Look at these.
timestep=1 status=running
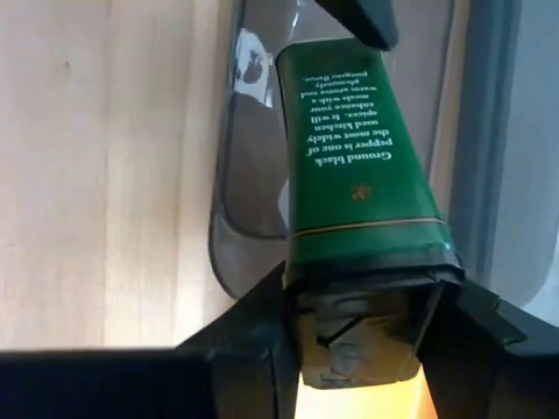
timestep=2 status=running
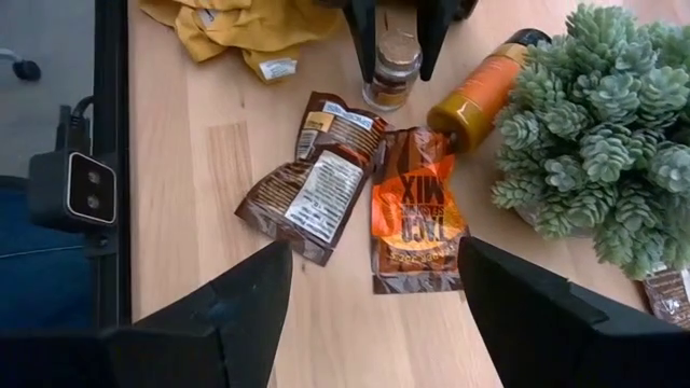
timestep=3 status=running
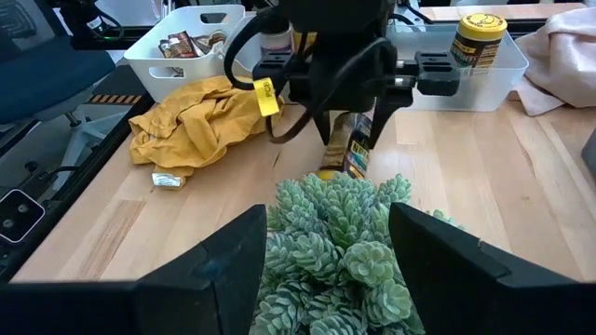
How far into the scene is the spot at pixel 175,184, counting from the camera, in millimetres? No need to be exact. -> 347
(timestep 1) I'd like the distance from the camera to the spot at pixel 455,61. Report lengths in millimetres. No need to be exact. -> 215
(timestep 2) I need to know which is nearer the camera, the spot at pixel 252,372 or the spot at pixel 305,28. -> spot at pixel 252,372
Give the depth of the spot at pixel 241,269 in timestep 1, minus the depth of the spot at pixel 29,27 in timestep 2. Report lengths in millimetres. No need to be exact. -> -932
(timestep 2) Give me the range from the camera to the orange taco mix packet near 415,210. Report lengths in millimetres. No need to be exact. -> 268
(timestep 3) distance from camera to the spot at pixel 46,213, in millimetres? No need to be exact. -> 338
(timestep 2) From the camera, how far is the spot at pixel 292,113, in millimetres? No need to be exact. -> 298
